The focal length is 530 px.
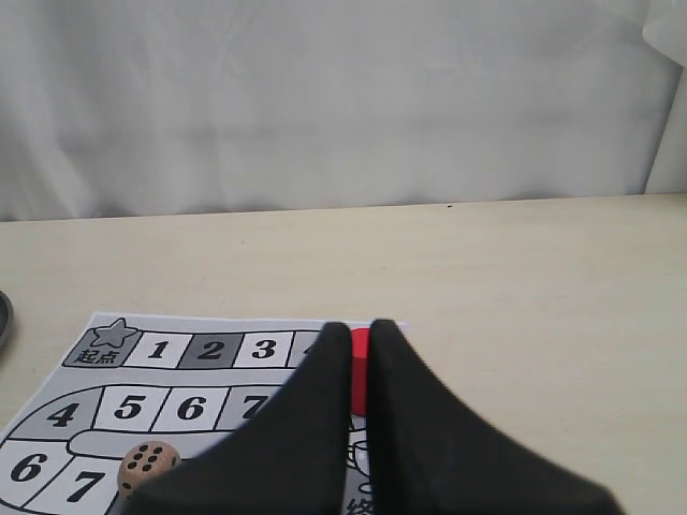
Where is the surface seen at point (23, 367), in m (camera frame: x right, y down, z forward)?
(-0.270, 0.111, 0.453)

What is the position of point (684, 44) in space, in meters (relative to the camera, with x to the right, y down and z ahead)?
(0.383, -0.216, 0.598)

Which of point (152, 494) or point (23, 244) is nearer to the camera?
point (152, 494)

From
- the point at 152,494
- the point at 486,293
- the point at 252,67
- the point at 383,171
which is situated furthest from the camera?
the point at 383,171

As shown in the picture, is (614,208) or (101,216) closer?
(614,208)

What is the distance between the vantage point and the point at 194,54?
2.076ft

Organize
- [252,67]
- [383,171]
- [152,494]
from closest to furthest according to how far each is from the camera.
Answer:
[152,494]
[252,67]
[383,171]

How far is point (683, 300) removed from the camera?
498mm

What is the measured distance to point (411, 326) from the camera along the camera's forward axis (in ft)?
1.570

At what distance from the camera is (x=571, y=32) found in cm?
61.9

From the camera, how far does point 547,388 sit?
0.404 meters

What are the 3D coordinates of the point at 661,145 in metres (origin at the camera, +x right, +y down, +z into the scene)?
(0.406, -0.116, 0.680)

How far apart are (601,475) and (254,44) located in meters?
0.546

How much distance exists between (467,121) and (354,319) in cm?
32.0

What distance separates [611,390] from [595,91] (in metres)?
0.400

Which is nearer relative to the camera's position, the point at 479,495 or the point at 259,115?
the point at 479,495

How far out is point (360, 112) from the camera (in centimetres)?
66.4

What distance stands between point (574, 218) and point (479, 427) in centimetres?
65.1

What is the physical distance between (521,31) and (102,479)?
60.2cm

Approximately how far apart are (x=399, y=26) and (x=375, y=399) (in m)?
0.589

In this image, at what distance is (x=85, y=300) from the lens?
0.540 meters

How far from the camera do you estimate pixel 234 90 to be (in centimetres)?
65.3

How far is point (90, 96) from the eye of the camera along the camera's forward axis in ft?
2.154
